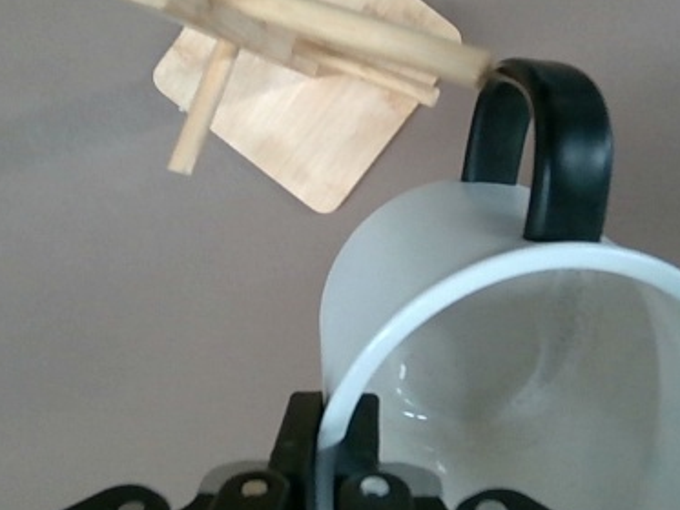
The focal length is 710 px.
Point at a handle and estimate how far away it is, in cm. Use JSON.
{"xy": [558, 93], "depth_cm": 13.7}
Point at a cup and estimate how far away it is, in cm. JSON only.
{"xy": [546, 361], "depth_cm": 21.7}
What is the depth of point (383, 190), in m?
0.509
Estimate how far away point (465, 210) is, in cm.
16.4
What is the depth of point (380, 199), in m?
0.510
